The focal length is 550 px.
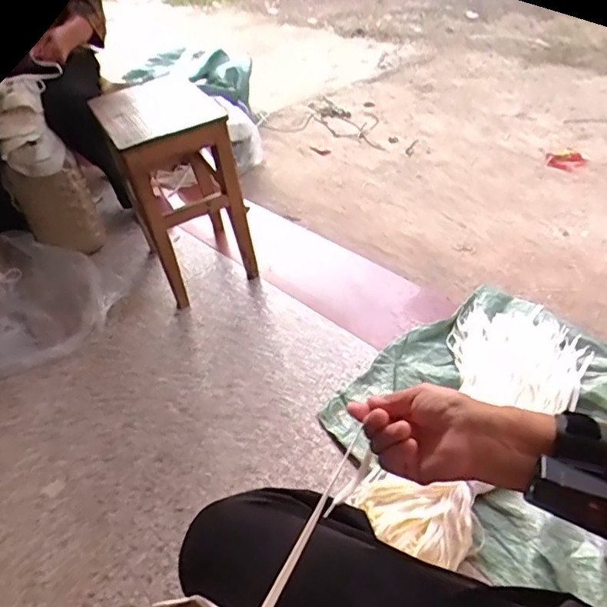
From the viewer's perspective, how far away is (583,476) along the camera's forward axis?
1.177 feet

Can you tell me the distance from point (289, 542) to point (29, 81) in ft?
4.50

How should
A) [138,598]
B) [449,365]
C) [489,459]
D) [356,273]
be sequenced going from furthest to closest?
[356,273], [449,365], [138,598], [489,459]

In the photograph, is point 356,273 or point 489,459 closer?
point 489,459

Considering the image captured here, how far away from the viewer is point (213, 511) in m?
0.45

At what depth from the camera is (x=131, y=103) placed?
124.0 centimetres

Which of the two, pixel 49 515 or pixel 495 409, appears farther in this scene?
pixel 49 515

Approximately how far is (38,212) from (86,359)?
1.604 feet

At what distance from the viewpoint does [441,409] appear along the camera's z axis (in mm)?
438

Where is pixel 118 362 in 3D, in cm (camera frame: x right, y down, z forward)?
(-41.7, 13.3, 123.5)

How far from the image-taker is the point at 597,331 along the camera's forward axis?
1.30 m

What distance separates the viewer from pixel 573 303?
1355 mm

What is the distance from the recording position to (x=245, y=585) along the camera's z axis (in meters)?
0.41

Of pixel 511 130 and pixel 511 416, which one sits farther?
pixel 511 130

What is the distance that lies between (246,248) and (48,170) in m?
0.55

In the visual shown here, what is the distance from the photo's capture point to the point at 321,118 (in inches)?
95.56

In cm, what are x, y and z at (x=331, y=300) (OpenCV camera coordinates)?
(7.0, -0.9, 137.2)

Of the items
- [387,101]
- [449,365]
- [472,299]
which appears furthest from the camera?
[387,101]

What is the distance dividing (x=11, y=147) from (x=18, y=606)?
1.01 meters

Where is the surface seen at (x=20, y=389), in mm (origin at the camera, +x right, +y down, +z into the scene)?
(-611, 185, 1181)

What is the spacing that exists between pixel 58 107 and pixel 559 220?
1.56 m

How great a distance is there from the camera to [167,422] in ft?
3.54

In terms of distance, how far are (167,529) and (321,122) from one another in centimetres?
193.2
